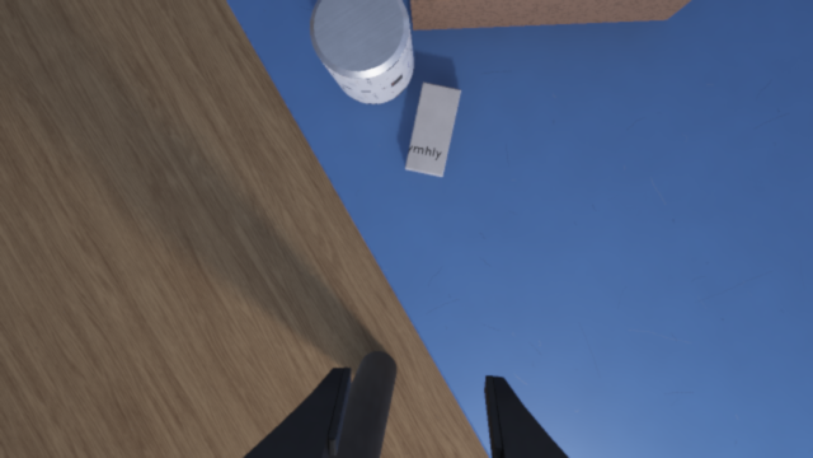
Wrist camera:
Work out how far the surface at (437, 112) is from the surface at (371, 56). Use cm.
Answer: 10.6 cm
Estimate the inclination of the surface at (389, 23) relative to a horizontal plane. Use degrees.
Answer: 0°
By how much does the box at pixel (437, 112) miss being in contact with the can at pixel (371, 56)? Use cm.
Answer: 1.3 cm
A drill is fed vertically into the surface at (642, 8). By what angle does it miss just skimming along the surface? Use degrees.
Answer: 0°
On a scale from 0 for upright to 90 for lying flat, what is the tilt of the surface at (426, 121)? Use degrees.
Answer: 90°
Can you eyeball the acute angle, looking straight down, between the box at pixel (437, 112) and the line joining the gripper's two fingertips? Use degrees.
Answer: 81°
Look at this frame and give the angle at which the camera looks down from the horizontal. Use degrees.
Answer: 87°
